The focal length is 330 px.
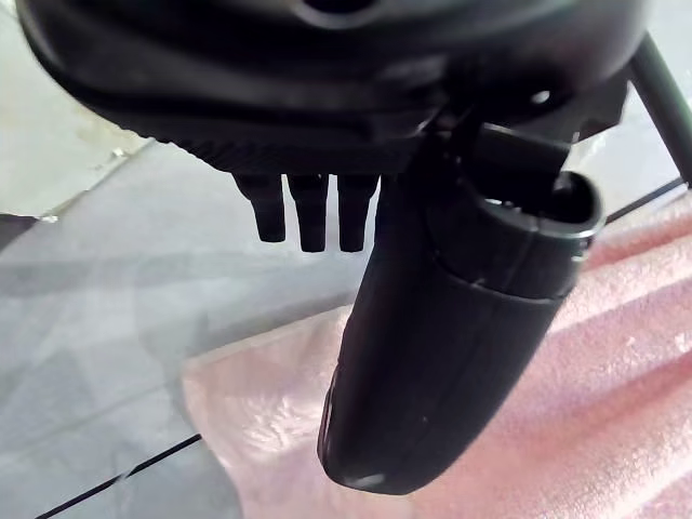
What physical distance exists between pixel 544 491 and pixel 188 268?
0.305 metres

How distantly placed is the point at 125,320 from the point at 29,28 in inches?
12.72

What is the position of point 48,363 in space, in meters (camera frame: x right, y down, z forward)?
(-0.312, 0.089, 0.320)

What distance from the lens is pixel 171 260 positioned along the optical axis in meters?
0.290

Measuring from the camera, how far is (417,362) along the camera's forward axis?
61mm

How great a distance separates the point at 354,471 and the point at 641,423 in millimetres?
175

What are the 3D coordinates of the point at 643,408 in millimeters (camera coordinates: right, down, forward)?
(144, 70, 170)

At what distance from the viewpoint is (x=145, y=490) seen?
0.320 meters

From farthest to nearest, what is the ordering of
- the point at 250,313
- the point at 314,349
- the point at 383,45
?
the point at 250,313 → the point at 314,349 → the point at 383,45

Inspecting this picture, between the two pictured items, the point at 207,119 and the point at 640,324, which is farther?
the point at 640,324

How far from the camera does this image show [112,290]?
30.1 cm

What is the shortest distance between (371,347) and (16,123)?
0.262 m

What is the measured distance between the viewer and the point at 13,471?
1.125ft

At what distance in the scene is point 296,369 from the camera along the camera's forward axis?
0.218m

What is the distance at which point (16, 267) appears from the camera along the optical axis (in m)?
0.314

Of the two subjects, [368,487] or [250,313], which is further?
[250,313]

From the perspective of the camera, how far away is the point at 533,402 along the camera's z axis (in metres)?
0.178

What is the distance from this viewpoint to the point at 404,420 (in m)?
0.066

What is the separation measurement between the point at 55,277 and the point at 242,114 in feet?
1.236

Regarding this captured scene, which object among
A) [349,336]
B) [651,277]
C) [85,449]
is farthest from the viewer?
[85,449]

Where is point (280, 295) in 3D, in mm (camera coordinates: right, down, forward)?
(-70, 19, 274)

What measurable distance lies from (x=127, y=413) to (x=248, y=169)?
0.349 metres

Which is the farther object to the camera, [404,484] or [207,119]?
[404,484]
